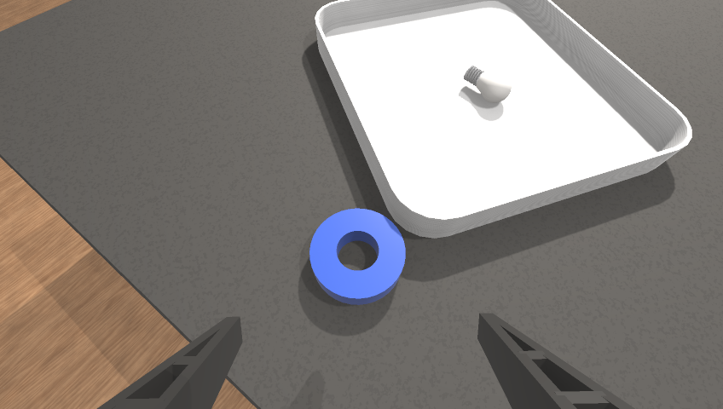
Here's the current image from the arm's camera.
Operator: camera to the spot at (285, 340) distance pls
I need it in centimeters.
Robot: 22.3 cm
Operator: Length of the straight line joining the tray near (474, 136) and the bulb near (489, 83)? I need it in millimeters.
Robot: 58 mm
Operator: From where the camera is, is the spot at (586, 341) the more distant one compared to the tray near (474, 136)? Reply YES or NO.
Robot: NO
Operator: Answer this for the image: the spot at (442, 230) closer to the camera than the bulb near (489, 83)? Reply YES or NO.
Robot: YES
